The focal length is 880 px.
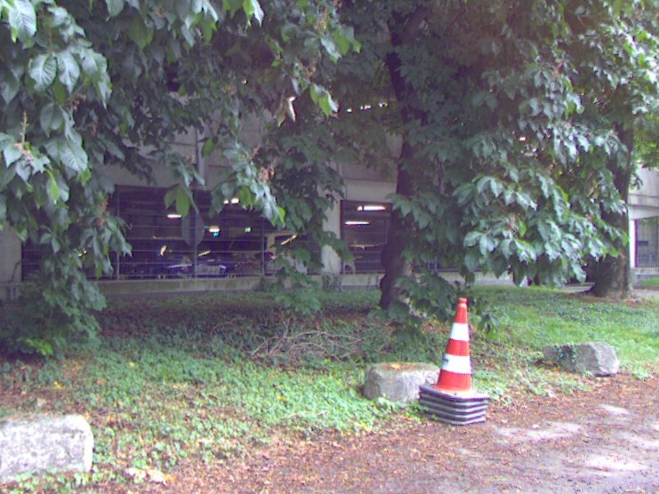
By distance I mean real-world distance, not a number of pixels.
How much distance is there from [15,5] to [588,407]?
6579mm

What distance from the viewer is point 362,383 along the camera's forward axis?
27.1 feet

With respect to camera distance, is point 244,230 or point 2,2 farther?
point 244,230

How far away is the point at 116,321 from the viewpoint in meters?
10.6

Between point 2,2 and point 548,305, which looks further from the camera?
point 548,305

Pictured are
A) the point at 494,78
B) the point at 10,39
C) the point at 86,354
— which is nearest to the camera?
the point at 10,39

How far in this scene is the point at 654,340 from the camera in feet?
43.4

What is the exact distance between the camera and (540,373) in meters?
9.86

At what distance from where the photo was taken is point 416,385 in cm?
772

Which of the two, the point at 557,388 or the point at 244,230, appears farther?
the point at 244,230

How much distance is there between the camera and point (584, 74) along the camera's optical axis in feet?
34.5

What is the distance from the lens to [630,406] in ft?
28.1

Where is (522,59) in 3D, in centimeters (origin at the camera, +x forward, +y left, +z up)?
(938, -182, 178)

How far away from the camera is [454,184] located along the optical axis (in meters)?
9.50

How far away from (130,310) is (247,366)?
13.4 ft

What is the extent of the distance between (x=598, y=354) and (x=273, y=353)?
3.62 meters

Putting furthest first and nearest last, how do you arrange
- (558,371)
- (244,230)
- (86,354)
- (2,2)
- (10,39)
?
(244,230) > (558,371) > (86,354) > (10,39) > (2,2)

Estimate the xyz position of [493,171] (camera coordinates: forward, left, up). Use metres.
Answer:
(9.97, -1.64, 0.77)

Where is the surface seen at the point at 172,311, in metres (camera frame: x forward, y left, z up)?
(12.06, 2.15, -0.86)

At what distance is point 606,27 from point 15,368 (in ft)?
23.0

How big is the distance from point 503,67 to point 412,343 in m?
3.14

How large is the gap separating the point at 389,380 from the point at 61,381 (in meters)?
2.72

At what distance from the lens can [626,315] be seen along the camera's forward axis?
16280 mm
